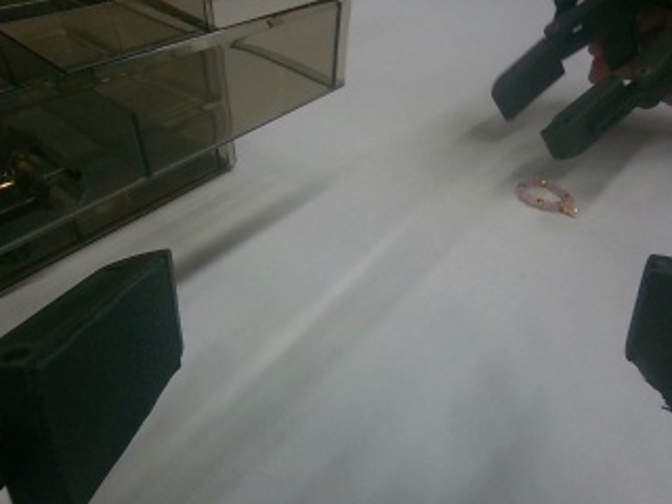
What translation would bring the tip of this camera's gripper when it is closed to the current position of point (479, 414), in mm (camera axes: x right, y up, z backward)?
(31, -46, -34)

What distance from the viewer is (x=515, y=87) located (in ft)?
0.79

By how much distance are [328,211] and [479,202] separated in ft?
0.25

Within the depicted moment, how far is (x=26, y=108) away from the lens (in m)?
0.09

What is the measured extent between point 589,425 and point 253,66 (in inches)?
6.00

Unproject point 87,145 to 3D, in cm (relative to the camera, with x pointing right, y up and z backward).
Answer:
(-5.3, 2.3, -10.1)

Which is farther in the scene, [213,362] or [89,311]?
[213,362]

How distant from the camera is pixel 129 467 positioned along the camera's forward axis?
134mm

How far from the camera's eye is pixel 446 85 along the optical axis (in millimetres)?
327

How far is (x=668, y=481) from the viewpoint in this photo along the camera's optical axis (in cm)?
13.2

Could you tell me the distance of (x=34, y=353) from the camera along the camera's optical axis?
61 millimetres

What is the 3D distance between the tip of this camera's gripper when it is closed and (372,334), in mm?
60

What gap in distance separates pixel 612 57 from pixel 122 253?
0.26 m

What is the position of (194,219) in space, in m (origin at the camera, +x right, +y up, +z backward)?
(-0.064, 0.015, -0.211)

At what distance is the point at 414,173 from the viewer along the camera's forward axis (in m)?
0.24

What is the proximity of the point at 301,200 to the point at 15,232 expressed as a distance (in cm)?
14.2

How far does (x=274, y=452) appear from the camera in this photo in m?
0.14

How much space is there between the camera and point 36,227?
0.09 m

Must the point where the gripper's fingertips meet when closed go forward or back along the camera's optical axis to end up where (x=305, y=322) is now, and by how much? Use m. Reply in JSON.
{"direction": "forward", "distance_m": 0.059}

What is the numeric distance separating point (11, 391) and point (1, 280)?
14.3 centimetres

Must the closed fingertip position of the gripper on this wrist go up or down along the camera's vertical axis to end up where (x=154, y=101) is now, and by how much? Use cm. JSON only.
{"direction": "up", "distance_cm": 4.3}

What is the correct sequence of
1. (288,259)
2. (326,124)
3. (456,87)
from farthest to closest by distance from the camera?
1. (456,87)
2. (326,124)
3. (288,259)

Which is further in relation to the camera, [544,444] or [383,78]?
[383,78]

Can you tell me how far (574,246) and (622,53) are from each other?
0.11 meters

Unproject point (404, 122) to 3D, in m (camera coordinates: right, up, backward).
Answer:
(0.043, 0.081, -0.284)

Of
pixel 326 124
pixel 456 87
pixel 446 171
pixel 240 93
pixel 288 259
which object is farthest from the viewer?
pixel 456 87
